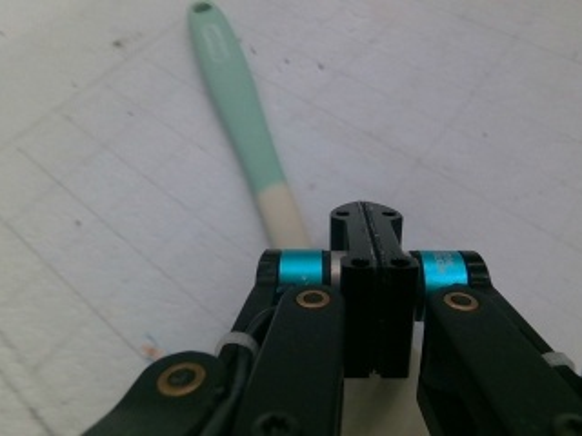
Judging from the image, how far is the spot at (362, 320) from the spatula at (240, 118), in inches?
It comes to 3.8 in.

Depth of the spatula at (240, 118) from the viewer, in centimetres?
Roughly 14.7 cm.

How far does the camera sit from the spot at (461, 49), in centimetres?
It's 15.6 cm away.

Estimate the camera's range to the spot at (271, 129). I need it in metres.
0.144 m, roughly.

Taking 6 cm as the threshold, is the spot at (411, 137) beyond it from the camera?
Yes.

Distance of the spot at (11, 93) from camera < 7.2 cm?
No.

